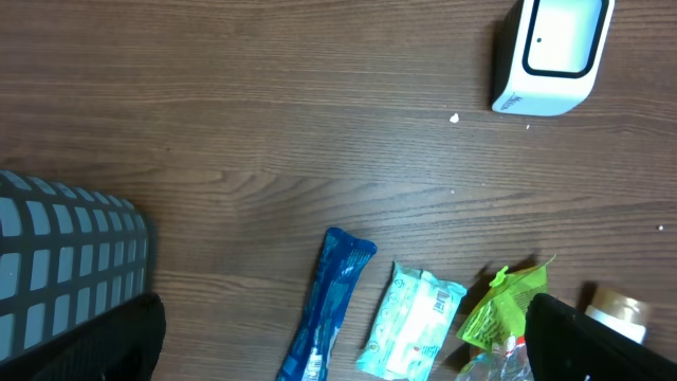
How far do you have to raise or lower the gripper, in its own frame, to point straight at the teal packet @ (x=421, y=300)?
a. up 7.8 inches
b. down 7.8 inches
b. down 7.8 inches
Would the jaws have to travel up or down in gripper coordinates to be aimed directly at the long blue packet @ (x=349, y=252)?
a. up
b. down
b. down
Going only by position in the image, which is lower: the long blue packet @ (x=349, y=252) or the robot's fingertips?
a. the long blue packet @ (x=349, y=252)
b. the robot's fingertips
b. the robot's fingertips
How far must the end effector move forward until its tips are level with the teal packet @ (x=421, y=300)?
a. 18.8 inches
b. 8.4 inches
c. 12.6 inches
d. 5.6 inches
b. 8.4 inches
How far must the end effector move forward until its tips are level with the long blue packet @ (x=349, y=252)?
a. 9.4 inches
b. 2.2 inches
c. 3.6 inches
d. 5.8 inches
a. 9.4 inches
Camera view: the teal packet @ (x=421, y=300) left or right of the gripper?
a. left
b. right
b. right
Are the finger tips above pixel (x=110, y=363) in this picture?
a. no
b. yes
b. yes
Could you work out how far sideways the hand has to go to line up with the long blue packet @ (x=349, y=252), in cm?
Right 1.0 centimeters.
